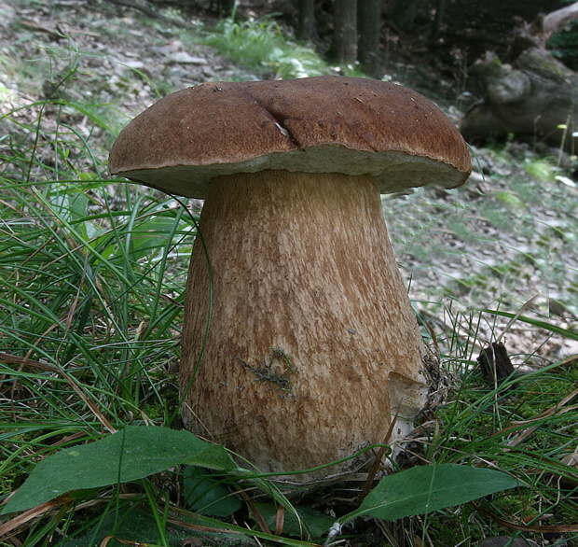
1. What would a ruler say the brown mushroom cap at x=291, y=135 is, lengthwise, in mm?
~136 mm
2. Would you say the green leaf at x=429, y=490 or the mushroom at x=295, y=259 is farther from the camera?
the mushroom
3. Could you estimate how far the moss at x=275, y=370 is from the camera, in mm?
~316 mm
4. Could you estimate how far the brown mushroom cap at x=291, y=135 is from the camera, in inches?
~11.5 in
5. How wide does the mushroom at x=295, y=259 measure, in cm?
~17.0 cm
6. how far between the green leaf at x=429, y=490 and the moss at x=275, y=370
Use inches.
~3.2 in
